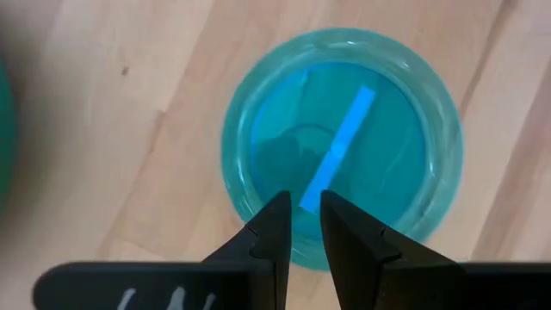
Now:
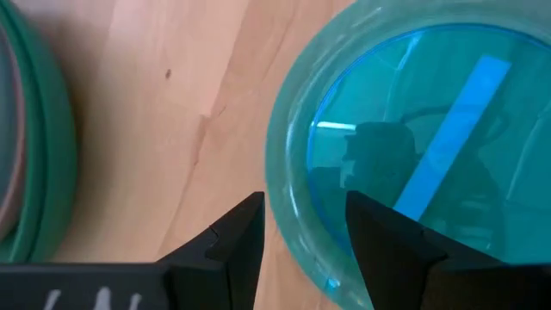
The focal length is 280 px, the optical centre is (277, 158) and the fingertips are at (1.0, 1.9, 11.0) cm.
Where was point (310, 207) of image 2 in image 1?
[251, 183]
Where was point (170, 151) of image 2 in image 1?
[126, 139]
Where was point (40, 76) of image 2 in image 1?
out of view
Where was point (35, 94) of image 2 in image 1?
out of view
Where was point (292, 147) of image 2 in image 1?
[238, 138]
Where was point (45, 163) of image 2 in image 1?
out of view
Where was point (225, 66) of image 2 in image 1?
[183, 71]
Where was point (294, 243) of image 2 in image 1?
[238, 204]
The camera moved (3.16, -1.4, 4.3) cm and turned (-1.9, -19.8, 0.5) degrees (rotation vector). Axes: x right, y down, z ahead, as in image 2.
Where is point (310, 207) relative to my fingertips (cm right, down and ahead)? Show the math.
In image 1: (251, 183)
Lens distortion: small
Corrected for the turn = (251, 183) rotated by (1.9, 19.8, -0.5) degrees = (350, 174)
Parallax in x = 350 - 310 = 40 px
Pixels from centre = 350 - 277 = 73 px
Depth = (focal length * move right - pixels from centre * move ahead) / parallax = (280 * 3.16 - 73 * 4.3) / 40 = (884.8 - 313.9) / 40 = 570.9 / 40 = 14.3 cm
Right of the camera = (x - centre x) * depth / focal length = (310 - 277) * 14.3 / 280 = 1.7 cm
Down from the camera = (y - centre y) * depth / focal length = (207 - 158) * 14.3 / 280 = 2.5 cm
From the fingertips = (right, down, depth) - fingertips = (1.7, 2.5, 14.3) - (1.0, 1.9, 11.0) = (0.7, 0.6, 3.3) cm
Between the fingers? no
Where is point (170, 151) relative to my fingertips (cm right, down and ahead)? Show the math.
In image 1: (126, 139)
Lens distortion: small
Corrected for the turn = (126, 139) rotated by (1.9, 19.8, -0.5) degrees = (235, 133)
Parallax in x = 235 - 170 = 65 px
Pixels from centre = 235 - 277 = -42 px
Depth = (focal length * move right - pixels from centre * move ahead) / parallax = (280 * 3.16 - (-42) * 4.3) / 65 = (884.8 - (-180.6)) / 65 = 1065.4 / 65 = 16.4 cm
Right of the camera = (x - centre x) * depth / focal length = (170 - 277) * 16.4 / 280 = -6.3 cm
Down from the camera = (y - centre y) * depth / focal length = (151 - 158) * 16.4 / 280 = -0.4 cm
From the fingertips = (right, down, depth) - fingertips = (-6.3, -0.4, 16.4) - (1.0, 1.9, 11.0) = (-7.3, -2.3, 5.4) cm
Between the fingers? no
